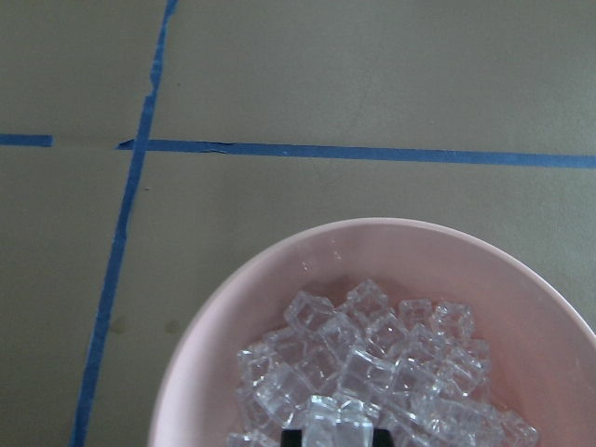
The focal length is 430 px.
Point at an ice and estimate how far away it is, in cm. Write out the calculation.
Location: (414, 311)
Opposite edges: (399, 315), (431, 313)
Size in the image = √((431 − 399)² + (315 − 313)²) = 32 px
True size ≈ 1.8 cm
Depth = focal length × true size / size in the image = 430 × 1.8 / 32 = 24.2 cm
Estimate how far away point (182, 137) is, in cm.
33.9
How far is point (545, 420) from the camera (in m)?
0.217
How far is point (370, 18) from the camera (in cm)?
37.3
